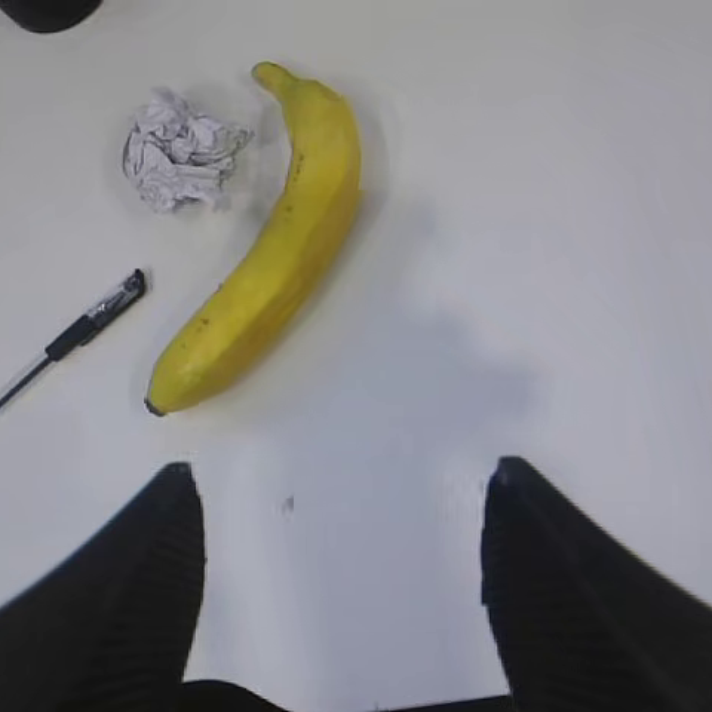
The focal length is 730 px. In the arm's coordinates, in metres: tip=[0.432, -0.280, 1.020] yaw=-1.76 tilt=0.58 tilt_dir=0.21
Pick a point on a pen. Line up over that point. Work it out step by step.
Pen: pixel (98, 318)
Going straight down, the gripper lands at: (446, 429)
Gap right in the image ≈ -0.188 m
Gap up in the image ≈ 0.060 m
Image right, in the arm's axes = (cos(yaw), sin(yaw)) = (cos(-1.76), sin(-1.76)) = (-0.188, -0.982)
Image up, in the arm's axes = (-sin(yaw), cos(yaw)) = (0.982, -0.188)
Move = gap right · image right + gap up · image up = -0.188 · (-0.188, -0.982) + 0.060 · (0.982, -0.188) = (0.094, 0.173) m
Goal = tip + move = (0.432, -0.280) + (0.094, 0.173) = (0.526, -0.107) m
Length of the move = √(0.094² + 0.173²) = 0.197 m
Lined up before the move (within 0.02 m)? 0.197 ≥ 0.02, so no
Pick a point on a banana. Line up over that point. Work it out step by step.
Banana: pixel (244, 318)
Going straight down, the gripper lands at: (446, 429)
Gap right in the image ≈ -0.093 m
Gap up in the image ≈ 0.054 m
Image right, in the arm's axes = (cos(yaw), sin(yaw)) = (cos(-1.76), sin(-1.76)) = (-0.188, -0.982)
Image up, in the arm's axes = (-sin(yaw), cos(yaw)) = (0.982, -0.188)
Move = gap right · image right + gap up · image up = -0.093 · (-0.188, -0.982) + 0.054 · (0.982, -0.188) = (0.071, 0.081) m
Goal = tip + move = (0.432, -0.280) + (0.071, 0.081) = (0.503, -0.199) m
Length of the move = √(0.071² + 0.081²) = 0.108 m
Lined up before the move (within 0.02 m)? 0.108 ≥ 0.02, so no
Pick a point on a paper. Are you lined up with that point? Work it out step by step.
Paper: pixel (181, 152)
Going straight down, the gripper lands at: (446, 429)
Gap right in the image ≈ -0.132 m
Gap up in the image ≈ 0.143 m
Image right, in the arm's axes = (cos(yaw), sin(yaw)) = (cos(-1.76), sin(-1.76)) = (-0.188, -0.982)
Image up, in the arm's axes = (-sin(yaw), cos(yaw)) = (0.982, -0.188)
Move = gap right · image right + gap up · image up = -0.132 · (-0.188, -0.982) + 0.143 · (0.982, -0.188) = (0.165, 0.103) m
Goal = tip + move = (0.432, -0.280) + (0.165, 0.103) = (0.597, -0.177) m
Length of the move = √(0.165² + 0.103²) = 0.195 m
Lined up (within 0.02 m)? 0.195 ≥ 0.02, so no
